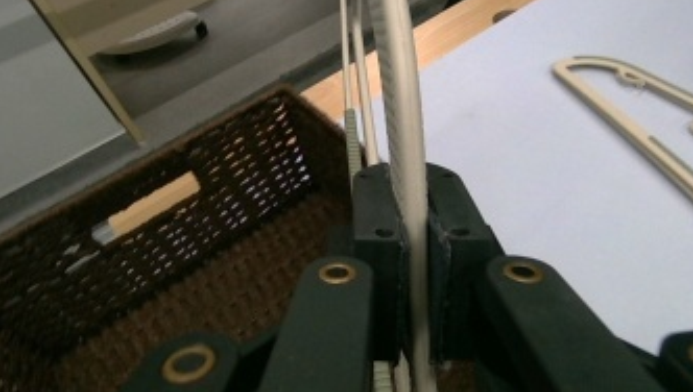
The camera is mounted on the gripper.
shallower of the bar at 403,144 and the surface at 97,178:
The bar at 403,144.
